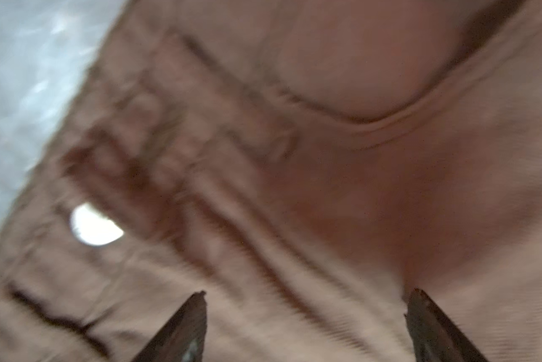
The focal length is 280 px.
Would the shiny button go between two walls 0.33 inches apart?
No.
How far does the camera sit from the waistband cloth? Write numbers in words.
Four inches.
